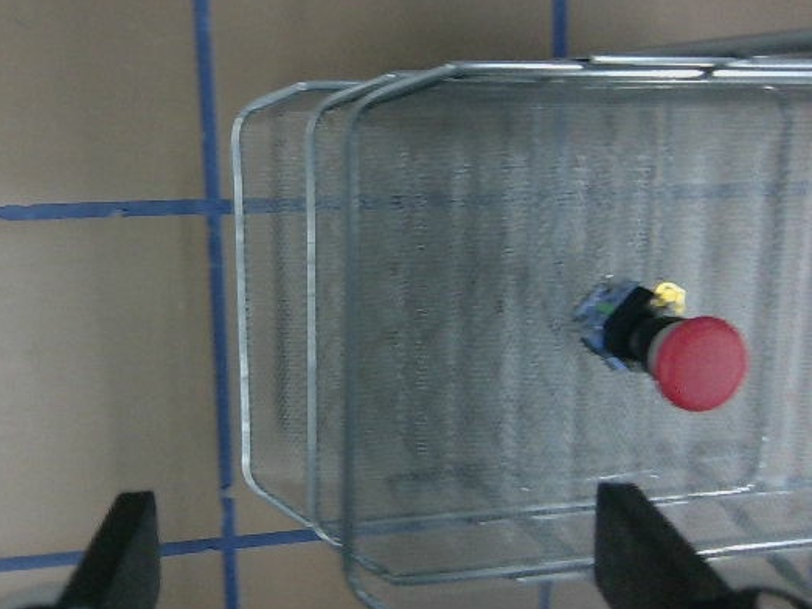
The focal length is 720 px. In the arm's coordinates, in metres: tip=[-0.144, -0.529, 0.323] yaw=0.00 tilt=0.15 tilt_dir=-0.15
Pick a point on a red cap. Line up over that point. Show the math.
Red cap: pixel (696, 361)
Where the gripper would land: (267, 277)
Gap right in the image ≈ 0.154 m
Gap up in the image ≈ -0.004 m
Image right, in the arm's axes = (cos(yaw), sin(yaw)) = (cos(0.00), sin(0.00)) = (1.000, 0.000)
Image up, in the arm's axes = (-sin(yaw), cos(yaw)) = (0.000, 1.000)
Move = gap right * image right + gap up * image up = 0.154 * (1.000, 0.000) + (-0.004) * (0.000, 1.000) = (0.154, -0.004) m
Target = tip + move = (-0.144, -0.529) + (0.154, -0.004) = (0.010, -0.533) m
Distance to move = sqrt(0.154^2 + (-0.004)^2) = 0.154 m
Lined up before moving (within 0.02 m)? 0.154 >= 0.02, so no
